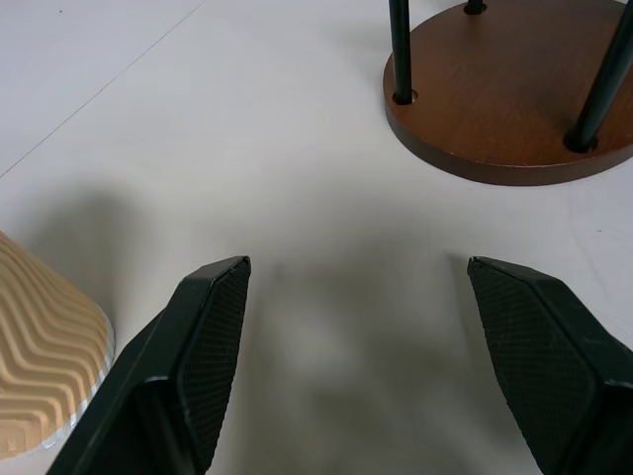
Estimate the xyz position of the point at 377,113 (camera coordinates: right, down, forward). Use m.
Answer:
(0.027, -0.055, 0.172)

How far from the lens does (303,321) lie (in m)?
0.127

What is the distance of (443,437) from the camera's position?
0.323 feet

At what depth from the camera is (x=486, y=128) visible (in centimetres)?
14.0

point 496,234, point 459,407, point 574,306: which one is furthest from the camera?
point 496,234

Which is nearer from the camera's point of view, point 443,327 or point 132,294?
point 443,327

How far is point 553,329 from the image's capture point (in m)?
0.066

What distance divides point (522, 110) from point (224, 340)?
0.427 ft

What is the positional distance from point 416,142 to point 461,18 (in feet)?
0.239

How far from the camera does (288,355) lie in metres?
0.122

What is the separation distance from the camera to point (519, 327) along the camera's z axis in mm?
77

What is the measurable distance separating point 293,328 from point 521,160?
0.094m

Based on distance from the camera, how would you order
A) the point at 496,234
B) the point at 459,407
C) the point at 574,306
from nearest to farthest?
the point at 574,306 < the point at 459,407 < the point at 496,234

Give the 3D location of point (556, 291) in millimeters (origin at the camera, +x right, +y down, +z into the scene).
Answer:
(45, 10, 73)

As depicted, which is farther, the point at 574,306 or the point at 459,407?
the point at 459,407

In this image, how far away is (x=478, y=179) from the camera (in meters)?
0.140

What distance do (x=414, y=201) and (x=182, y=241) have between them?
9.4 centimetres

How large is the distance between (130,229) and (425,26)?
161 mm

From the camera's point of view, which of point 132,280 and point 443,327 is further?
point 132,280

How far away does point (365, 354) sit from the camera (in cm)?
11.7

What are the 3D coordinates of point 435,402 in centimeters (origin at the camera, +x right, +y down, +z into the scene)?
(3.2, 4.4, 10.4)

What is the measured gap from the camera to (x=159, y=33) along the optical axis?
10.45 inches
